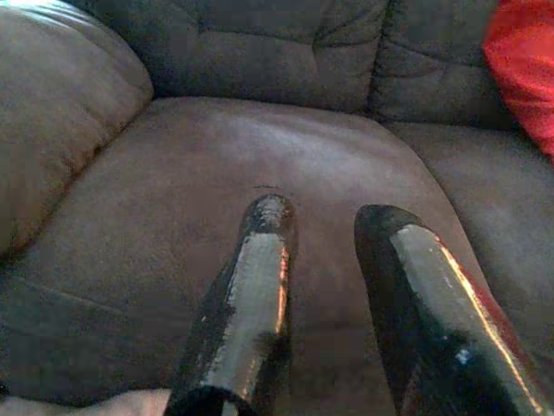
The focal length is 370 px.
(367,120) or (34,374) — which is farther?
(367,120)

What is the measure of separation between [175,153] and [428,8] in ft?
2.03

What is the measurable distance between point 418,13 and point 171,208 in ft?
2.19

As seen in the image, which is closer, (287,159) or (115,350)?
(115,350)

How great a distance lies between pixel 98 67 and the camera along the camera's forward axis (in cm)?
52.2

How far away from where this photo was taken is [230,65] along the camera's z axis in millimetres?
697

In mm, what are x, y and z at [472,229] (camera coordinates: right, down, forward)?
(256, 27, 482)

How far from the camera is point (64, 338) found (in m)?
0.33

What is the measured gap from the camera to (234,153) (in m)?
0.48

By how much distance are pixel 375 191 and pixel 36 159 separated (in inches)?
14.63

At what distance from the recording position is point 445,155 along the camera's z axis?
63.0 cm

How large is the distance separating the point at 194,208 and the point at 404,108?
58.7 cm

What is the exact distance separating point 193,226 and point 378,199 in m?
0.23

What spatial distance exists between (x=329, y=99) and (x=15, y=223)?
23.88 inches

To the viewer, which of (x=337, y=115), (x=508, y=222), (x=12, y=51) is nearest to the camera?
(x=12, y=51)

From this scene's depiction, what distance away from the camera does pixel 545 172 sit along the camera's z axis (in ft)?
1.92

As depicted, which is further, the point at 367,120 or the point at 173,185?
the point at 367,120

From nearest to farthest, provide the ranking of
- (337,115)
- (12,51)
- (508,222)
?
(12,51)
(508,222)
(337,115)

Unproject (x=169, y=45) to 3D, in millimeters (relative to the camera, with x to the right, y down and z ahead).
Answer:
(-199, -300, 672)

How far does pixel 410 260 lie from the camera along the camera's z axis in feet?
0.21

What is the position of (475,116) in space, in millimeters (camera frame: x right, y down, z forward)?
(437, -201, 804)

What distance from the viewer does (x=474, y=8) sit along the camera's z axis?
749 millimetres

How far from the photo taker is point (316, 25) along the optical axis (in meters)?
0.72
